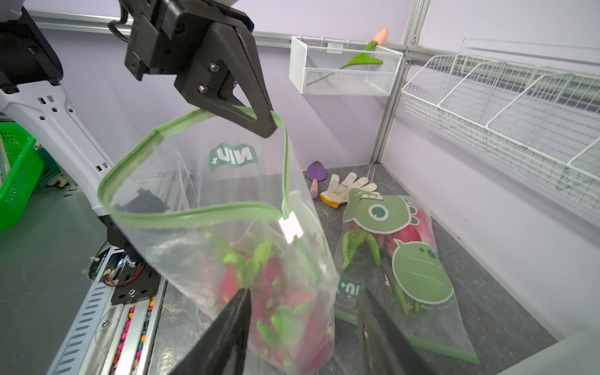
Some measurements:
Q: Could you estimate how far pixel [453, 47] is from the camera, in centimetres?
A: I'd estimate 56.8 centimetres.
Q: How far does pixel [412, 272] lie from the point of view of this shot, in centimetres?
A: 39.2 centimetres or so.
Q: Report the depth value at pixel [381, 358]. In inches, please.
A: Roughly 2.7 inches.
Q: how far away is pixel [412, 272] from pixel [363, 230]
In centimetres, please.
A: Best guess: 11.3 centimetres.
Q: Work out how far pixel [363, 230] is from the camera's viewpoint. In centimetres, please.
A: The depth is 45.8 centimetres.
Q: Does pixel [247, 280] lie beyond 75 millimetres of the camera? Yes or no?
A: yes
